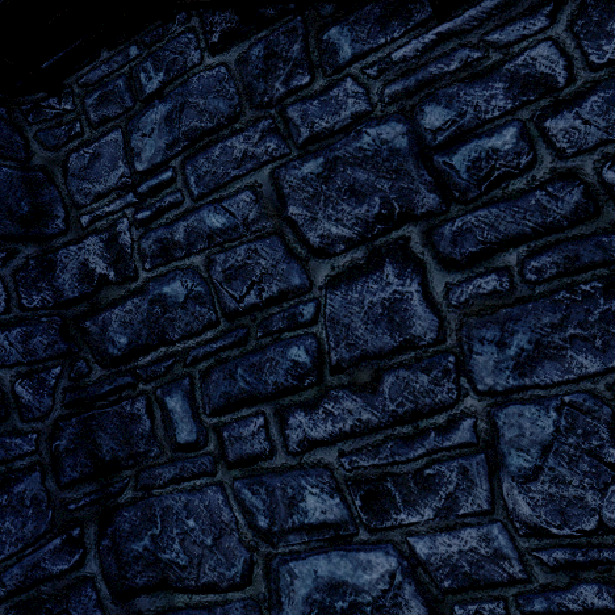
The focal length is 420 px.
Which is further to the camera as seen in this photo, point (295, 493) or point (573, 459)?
point (295, 493)

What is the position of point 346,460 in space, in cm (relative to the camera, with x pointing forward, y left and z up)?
(306, -27, -106)

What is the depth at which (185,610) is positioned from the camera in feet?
11.5

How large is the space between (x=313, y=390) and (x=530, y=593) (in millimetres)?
1758

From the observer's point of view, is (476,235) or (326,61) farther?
(326,61)

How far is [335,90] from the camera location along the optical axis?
301 centimetres

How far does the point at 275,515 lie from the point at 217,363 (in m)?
1.20

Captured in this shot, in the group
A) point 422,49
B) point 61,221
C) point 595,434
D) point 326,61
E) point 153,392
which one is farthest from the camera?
point 61,221

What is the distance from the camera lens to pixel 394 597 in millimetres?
2983

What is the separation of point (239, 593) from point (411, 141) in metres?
3.55

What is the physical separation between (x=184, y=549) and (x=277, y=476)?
1047 millimetres

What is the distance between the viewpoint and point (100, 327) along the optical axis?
12.2 ft

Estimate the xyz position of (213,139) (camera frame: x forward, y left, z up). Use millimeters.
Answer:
(3337, 775, 1386)

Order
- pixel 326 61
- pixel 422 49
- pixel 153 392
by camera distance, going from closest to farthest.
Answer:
1. pixel 422 49
2. pixel 326 61
3. pixel 153 392

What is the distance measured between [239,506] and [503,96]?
346 centimetres

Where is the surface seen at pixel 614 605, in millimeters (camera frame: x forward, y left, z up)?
(2596, -1745, -1681)

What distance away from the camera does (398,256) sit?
9.54 ft

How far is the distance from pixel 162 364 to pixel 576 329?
3.00m

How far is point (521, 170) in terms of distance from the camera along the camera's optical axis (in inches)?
105

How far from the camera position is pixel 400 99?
2.87 meters

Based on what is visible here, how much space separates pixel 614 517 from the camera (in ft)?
8.46

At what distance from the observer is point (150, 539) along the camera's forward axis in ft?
11.7

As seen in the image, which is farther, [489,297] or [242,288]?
[242,288]
